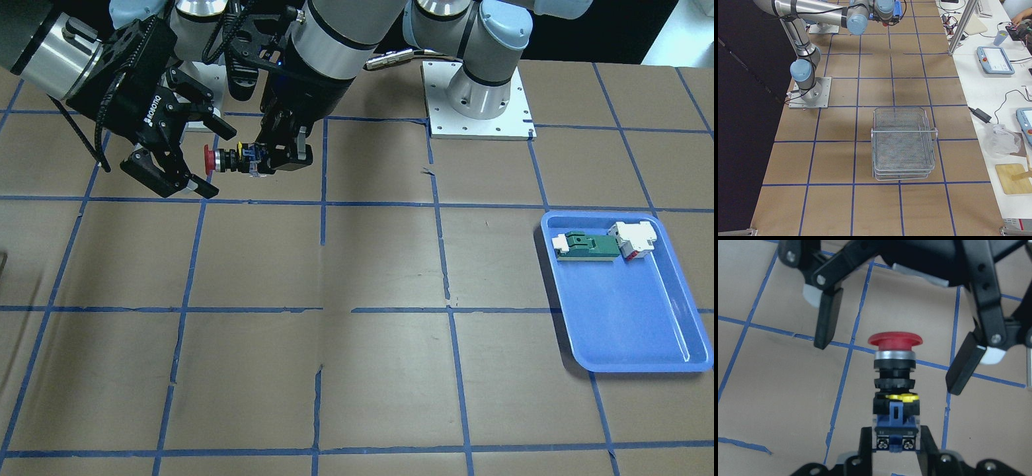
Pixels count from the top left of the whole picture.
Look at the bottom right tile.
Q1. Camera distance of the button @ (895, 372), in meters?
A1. 0.15

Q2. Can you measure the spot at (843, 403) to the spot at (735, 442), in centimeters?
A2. 21

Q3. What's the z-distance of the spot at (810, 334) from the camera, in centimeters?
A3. 50

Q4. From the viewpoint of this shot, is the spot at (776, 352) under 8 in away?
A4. No

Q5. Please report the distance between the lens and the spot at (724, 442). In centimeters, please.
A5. 43

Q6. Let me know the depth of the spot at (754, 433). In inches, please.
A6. 17

